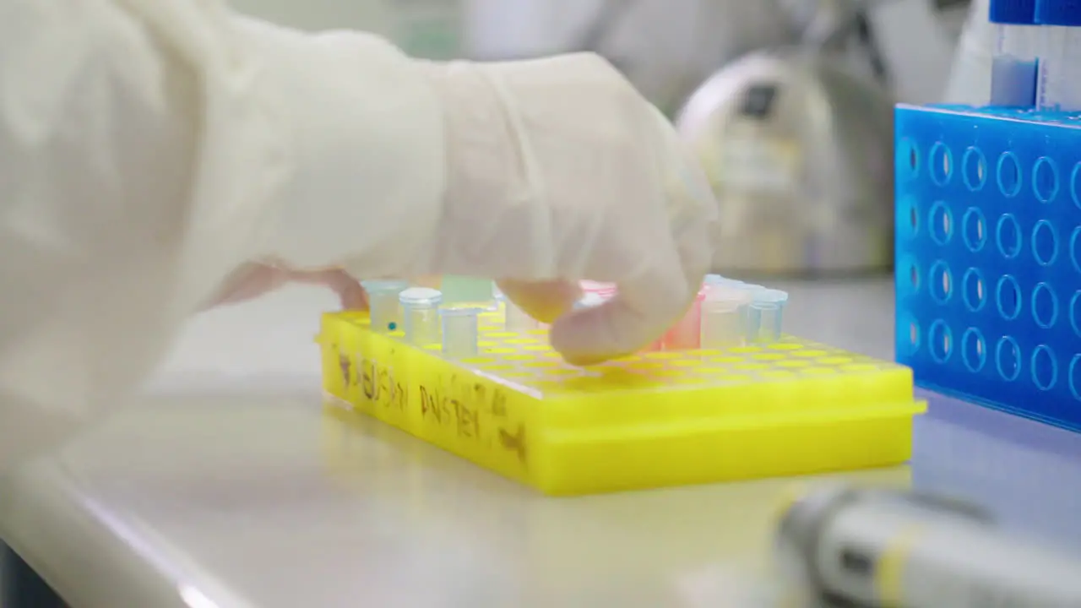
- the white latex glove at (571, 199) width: 93 mm.
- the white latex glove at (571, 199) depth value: 601 mm.
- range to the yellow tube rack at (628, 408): 604 mm.
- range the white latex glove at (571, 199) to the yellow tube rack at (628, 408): 59 mm.
